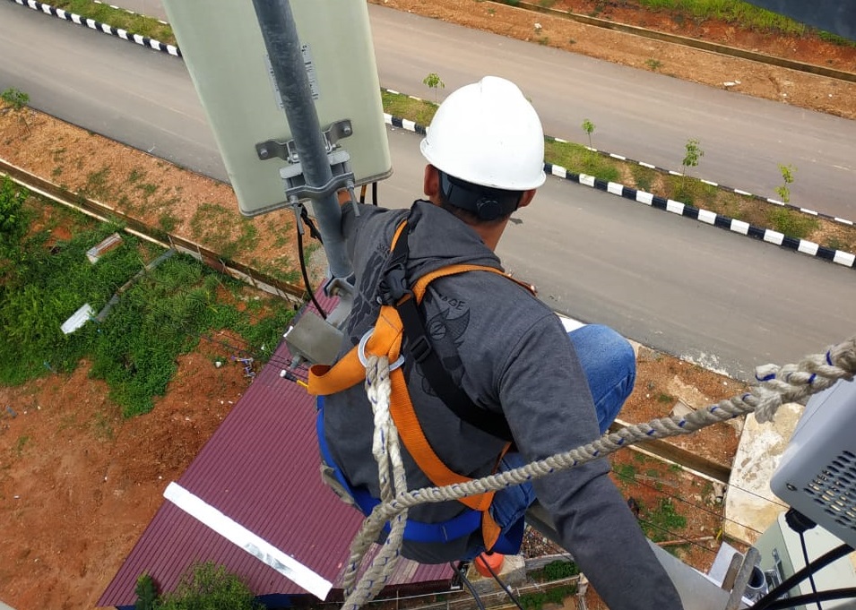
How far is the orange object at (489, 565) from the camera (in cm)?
598.0
